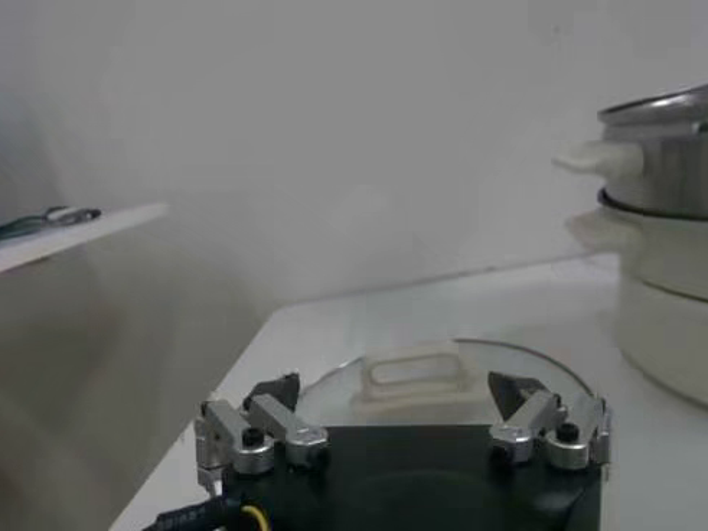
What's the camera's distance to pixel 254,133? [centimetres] Around 73.2 cm.
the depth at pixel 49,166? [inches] Around 31.5 in.
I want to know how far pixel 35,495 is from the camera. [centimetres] Around 100.9 cm.
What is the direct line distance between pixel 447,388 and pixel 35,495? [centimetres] Around 104.9 cm.
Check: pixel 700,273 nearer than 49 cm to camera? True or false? True.
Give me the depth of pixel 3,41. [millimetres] Around 757 mm.
